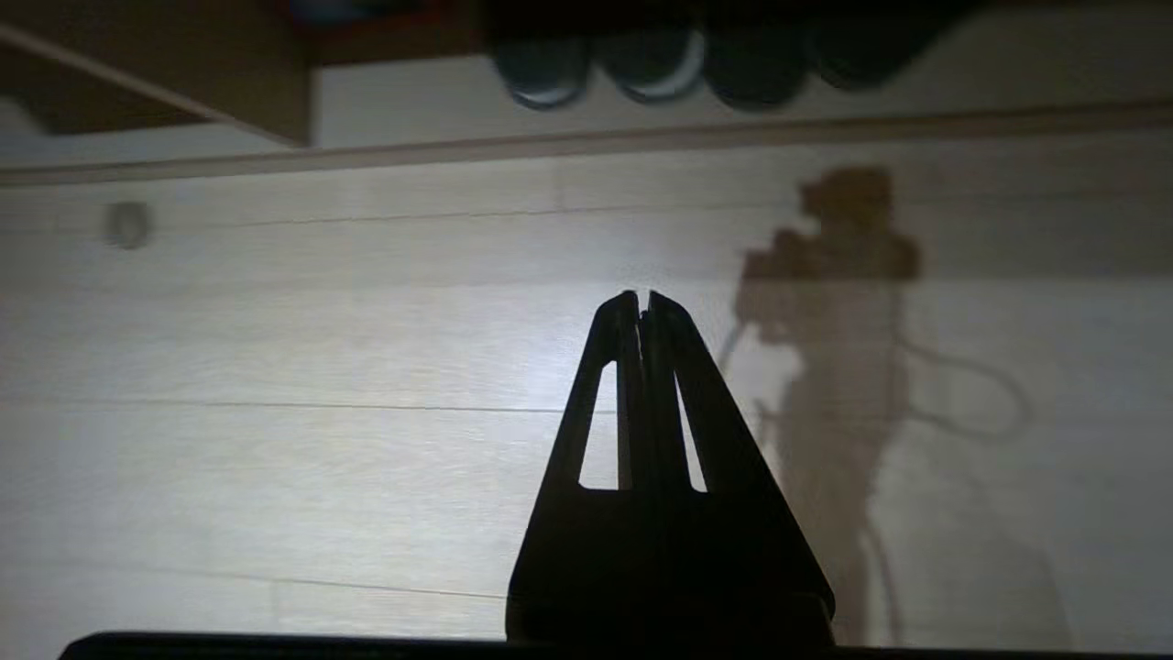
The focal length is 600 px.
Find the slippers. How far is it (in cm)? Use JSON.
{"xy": [797, 63], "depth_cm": 48.4}
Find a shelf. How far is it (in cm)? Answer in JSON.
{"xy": [263, 61], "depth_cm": 47.4}
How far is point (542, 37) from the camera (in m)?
0.511
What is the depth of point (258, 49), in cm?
46.9
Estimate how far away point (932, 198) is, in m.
0.555
